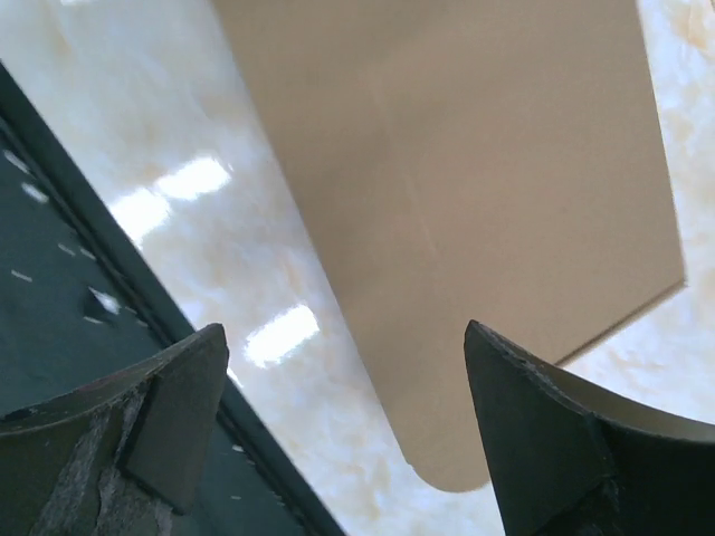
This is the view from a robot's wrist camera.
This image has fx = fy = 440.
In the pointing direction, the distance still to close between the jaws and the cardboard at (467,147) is 122 millimeters.
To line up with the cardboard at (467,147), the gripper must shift right.
